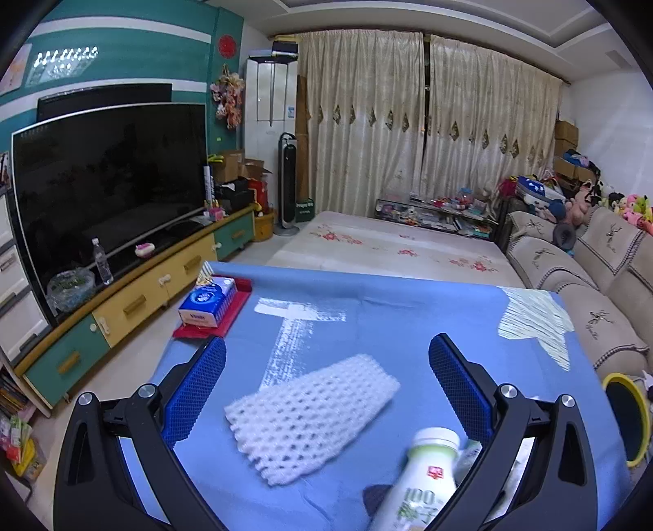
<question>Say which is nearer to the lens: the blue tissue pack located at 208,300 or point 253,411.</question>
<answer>That's point 253,411.</answer>
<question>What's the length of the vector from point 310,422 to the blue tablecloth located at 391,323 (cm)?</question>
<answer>Approximately 16.9 cm.</answer>
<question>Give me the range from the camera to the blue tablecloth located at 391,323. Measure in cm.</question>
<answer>Around 30.0 cm.</answer>
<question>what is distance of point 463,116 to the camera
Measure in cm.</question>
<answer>It's about 194.0 cm away.</answer>
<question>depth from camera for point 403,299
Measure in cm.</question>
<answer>The camera is 33.0 cm from point 403,299.</answer>
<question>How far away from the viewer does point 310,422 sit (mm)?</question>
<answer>Roughly 171 mm.</answer>
